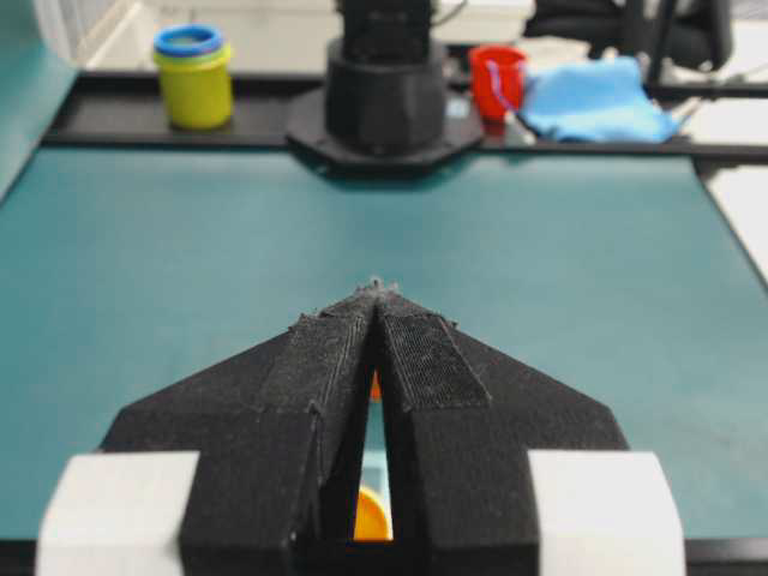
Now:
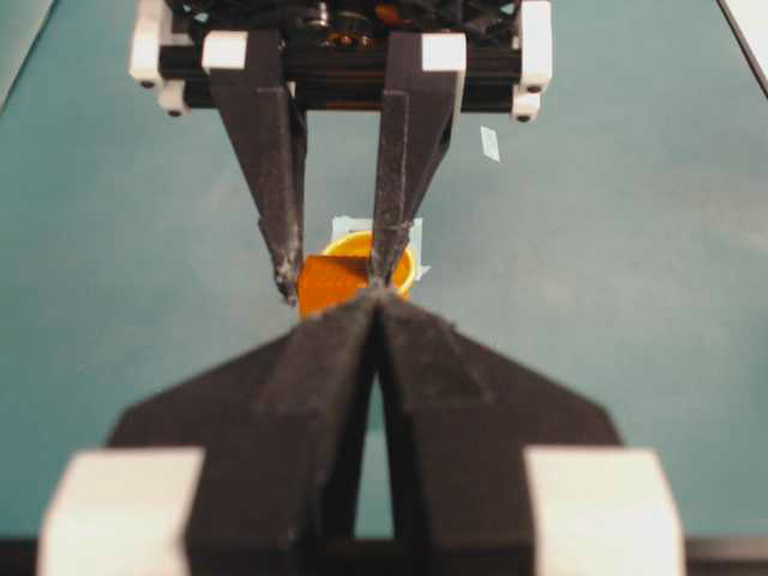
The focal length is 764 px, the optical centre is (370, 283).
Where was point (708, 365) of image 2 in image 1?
out of view
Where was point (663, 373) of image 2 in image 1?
out of view
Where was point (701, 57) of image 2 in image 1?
[721, 260]
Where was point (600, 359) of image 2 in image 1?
out of view
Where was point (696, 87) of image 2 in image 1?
[720, 294]
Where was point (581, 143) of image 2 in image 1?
[597, 357]
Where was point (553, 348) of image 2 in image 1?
out of view
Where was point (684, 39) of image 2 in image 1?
[700, 240]
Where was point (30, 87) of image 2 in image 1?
out of view
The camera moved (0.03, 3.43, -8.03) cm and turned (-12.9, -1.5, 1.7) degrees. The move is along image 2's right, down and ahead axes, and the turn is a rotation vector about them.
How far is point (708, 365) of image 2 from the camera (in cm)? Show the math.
Same point in image 1: out of view, so can't triangulate
Depth ≈ 40.7 cm
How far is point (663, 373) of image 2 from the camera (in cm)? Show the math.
Same point in image 1: out of view, so can't triangulate
Depth ≈ 40.4 cm
